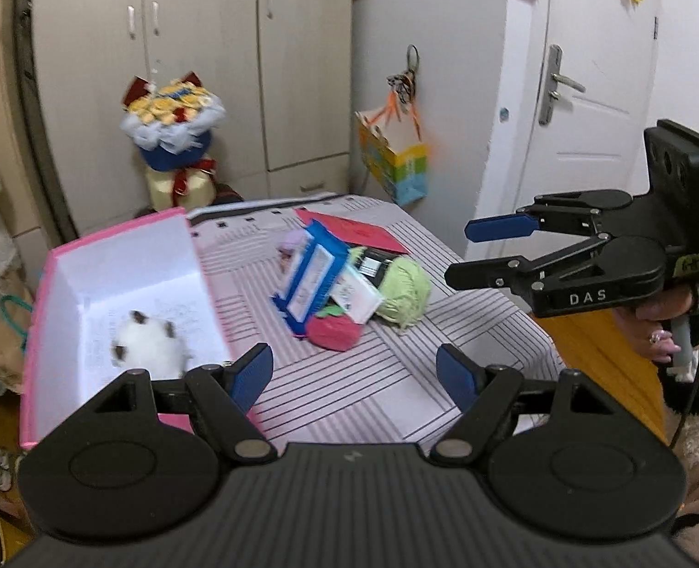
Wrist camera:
Tell me if the point at (571, 477) is farther away than the point at (487, 98). -> nope
Tell me if the point at (357, 100) is farther away than the point at (116, 282). -> yep
Tell me if the point at (359, 358) is farther away than the point at (126, 185). -> nope
Could you estimate how far the point at (245, 287) is from the camera (cm)? Round it. -> 46
Estimate, in the real 3D scene, the distance from the point at (116, 282) to the point at (126, 185). Use cm. Round it. -> 67
Estimate the real-world distance between the point at (245, 287) and the point at (571, 477). Use cm. Round it. -> 45
